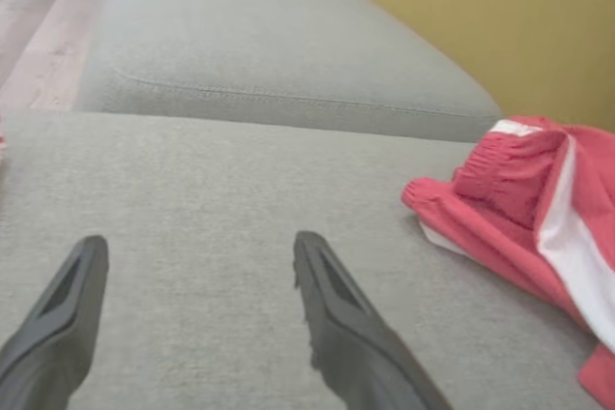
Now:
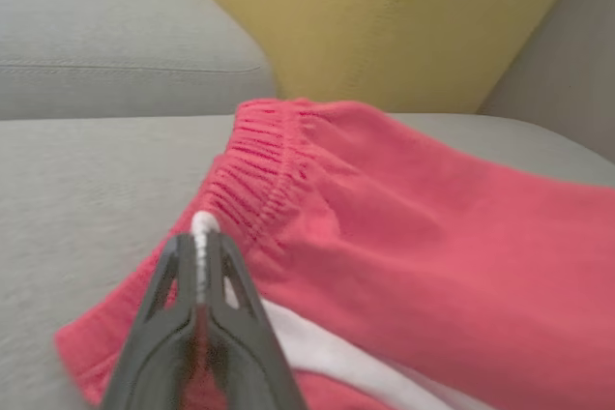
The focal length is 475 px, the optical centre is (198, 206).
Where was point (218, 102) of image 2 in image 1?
[453, 140]
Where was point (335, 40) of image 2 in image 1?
[572, 96]
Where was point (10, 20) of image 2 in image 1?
[301, 68]
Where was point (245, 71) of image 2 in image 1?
[480, 117]
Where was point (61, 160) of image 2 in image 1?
[364, 146]
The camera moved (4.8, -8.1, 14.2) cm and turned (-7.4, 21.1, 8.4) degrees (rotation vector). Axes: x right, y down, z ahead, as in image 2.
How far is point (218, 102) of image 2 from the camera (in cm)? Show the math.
Match in image 1: (453, 140)
Lens distortion: small
Corrected for the turn = (453, 140) rotated by (7.4, -21.1, -8.4) degrees = (247, 65)
Shift in y = 65 - 102 = -37 px
Pixels from centre = 65 - 206 = -141 px
Depth = (focal length * move down - pixels from centre * move ahead) / shift = (475 * (-8.1) - (-141) * 14.2) / (-37) = (-3847.5 - (-2002.2)) / (-37) = -1845.3 / (-37) = 49.9 cm
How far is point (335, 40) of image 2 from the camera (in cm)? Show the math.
Match in image 1: (572, 96)
Lens distortion: too large to triangulate
Depth by eye ~ 53.5 cm
